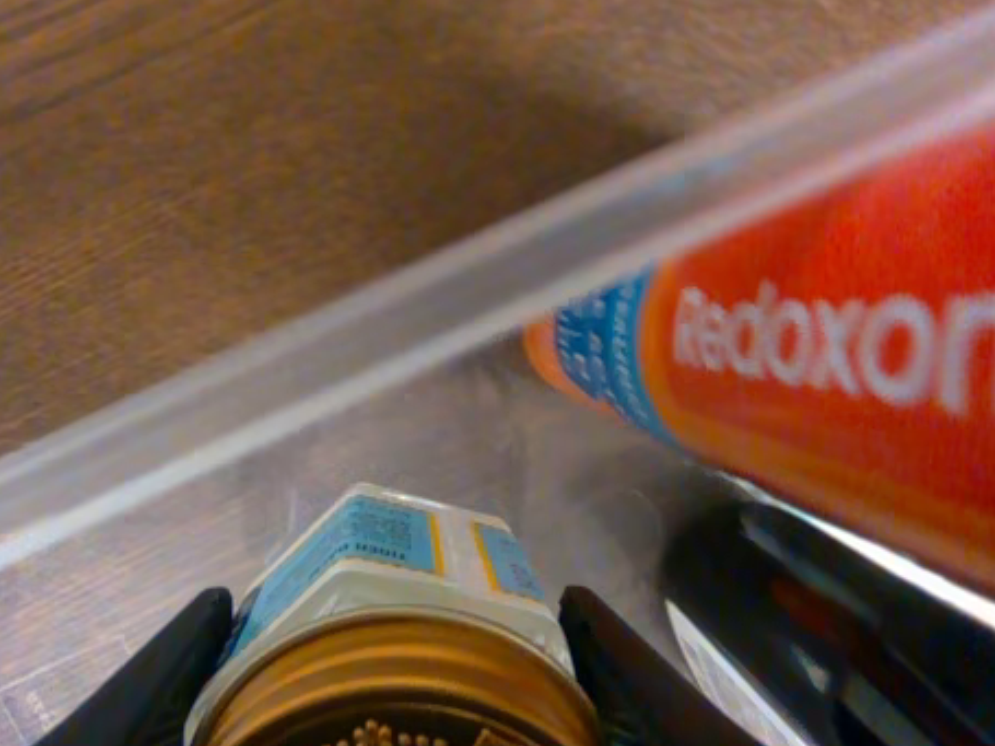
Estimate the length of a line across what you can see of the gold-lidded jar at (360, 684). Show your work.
True size ≈ 3.2 cm
Opposite edges: (228, 684), (576, 684)
Size in pixels = 576 - 228 = 348 px
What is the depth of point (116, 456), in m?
0.145
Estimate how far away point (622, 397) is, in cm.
9.4
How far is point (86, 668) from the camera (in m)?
0.151
